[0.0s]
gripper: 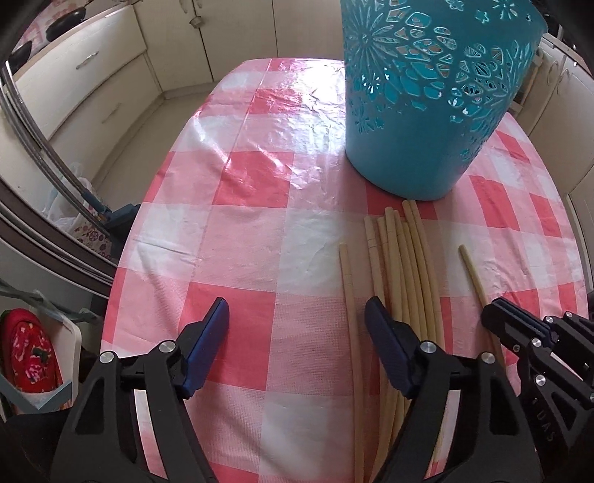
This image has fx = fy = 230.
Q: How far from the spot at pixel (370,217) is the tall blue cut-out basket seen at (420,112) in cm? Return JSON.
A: {"result_cm": 7.7}
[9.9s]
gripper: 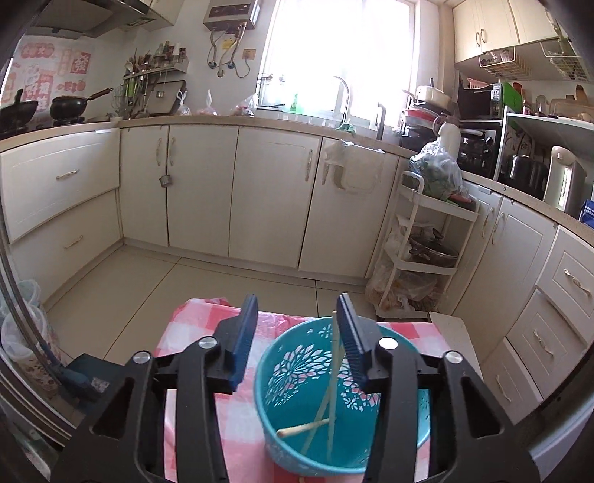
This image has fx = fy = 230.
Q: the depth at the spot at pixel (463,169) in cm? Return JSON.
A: {"result_cm": 103.1}
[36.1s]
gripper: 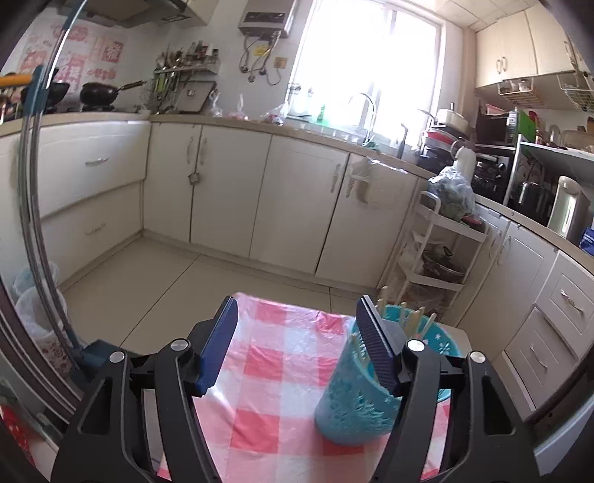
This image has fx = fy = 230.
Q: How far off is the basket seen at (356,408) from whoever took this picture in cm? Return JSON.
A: {"result_cm": 15.7}
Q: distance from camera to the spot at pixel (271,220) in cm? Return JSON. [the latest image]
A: {"result_cm": 113.6}
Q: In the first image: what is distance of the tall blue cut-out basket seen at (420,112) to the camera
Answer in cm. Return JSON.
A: {"result_cm": 8.5}
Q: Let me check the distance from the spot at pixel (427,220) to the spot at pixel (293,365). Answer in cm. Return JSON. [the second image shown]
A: {"result_cm": 107.9}
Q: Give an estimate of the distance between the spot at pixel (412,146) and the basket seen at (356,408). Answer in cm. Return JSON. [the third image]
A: {"result_cm": 176.4}
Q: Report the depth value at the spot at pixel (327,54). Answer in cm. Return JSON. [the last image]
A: {"result_cm": 124.4}
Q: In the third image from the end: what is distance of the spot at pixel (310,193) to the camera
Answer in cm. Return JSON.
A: {"result_cm": 15.6}
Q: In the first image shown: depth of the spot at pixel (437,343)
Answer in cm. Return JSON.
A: {"result_cm": 10.6}
